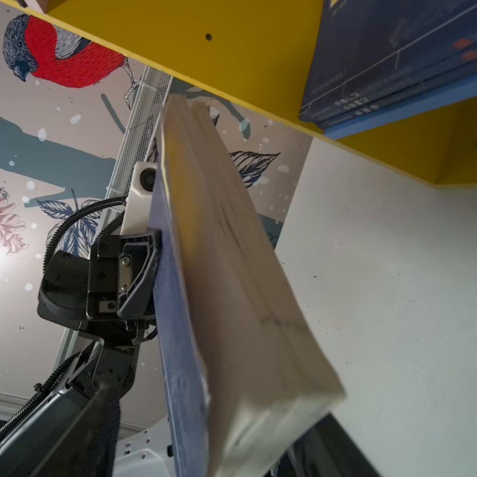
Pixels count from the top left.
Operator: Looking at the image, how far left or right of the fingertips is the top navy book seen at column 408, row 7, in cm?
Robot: Probably 11.3cm to the right.
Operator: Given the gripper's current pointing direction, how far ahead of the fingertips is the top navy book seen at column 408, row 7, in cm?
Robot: Something like 13.5cm.
